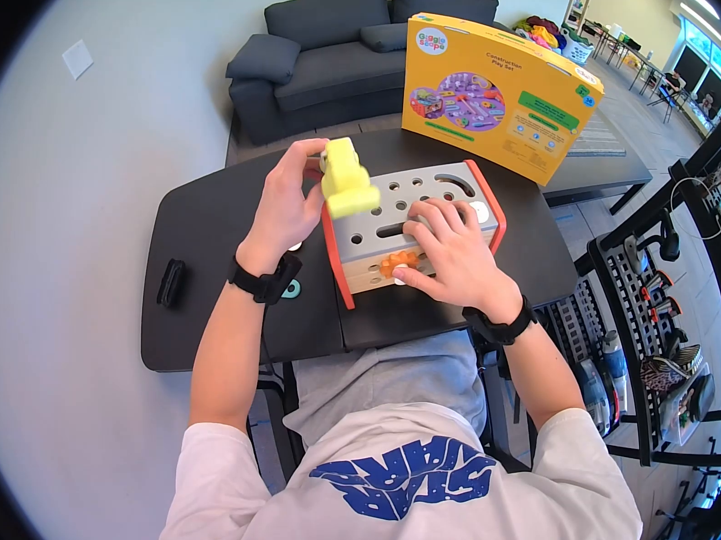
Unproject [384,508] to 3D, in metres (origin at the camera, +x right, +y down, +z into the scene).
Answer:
(0.019, 0.236, 0.200)

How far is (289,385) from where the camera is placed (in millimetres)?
610

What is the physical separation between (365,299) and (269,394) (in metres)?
0.356

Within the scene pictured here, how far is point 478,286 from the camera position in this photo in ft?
1.020

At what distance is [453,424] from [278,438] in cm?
42.6

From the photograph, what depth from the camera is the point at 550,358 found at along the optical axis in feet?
0.938

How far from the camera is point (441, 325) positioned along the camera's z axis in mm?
492

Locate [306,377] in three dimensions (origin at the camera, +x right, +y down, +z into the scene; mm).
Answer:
(-109, 214, 521)

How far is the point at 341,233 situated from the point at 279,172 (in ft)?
0.384

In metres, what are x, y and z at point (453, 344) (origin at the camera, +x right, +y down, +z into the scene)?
(0.177, 0.143, 0.502)

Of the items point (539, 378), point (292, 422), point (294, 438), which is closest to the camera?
point (539, 378)

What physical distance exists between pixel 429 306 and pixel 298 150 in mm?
357

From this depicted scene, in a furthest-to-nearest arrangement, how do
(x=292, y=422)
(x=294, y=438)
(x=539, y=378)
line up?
(x=294, y=438) → (x=292, y=422) → (x=539, y=378)

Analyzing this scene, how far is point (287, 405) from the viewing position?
603 millimetres

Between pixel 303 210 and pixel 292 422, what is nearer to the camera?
pixel 303 210

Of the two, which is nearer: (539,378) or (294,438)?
(539,378)

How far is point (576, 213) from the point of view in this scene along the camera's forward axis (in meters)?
1.269

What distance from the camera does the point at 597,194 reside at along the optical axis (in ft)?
3.520

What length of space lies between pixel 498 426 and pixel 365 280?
0.496 meters

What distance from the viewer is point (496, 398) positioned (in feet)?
1.792

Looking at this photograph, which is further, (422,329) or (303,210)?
(422,329)

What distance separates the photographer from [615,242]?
2.128 ft

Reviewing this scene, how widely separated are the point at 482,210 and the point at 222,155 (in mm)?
1606
